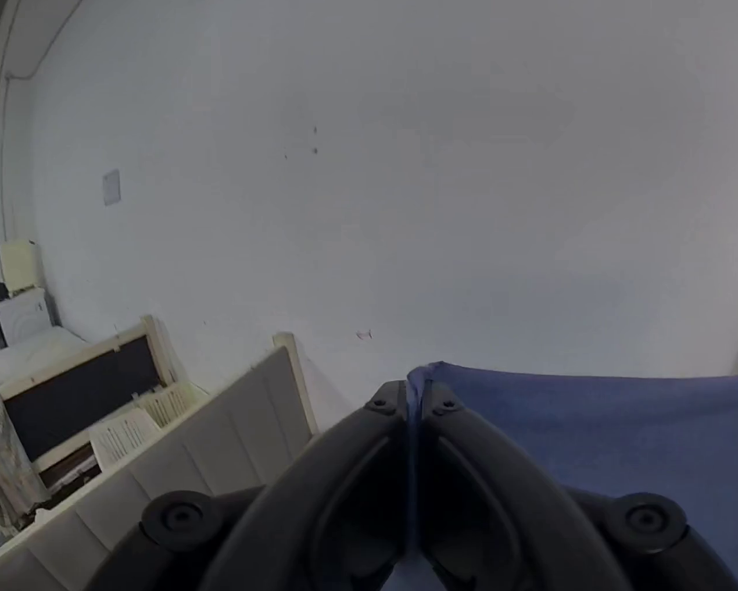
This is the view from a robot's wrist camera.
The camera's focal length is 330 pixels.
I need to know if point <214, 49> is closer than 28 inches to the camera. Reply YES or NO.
NO
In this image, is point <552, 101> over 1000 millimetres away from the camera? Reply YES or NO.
NO
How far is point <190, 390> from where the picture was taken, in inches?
57.6 inches
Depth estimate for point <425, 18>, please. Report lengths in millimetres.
635 millimetres
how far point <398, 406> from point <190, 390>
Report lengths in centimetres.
168.8 centimetres
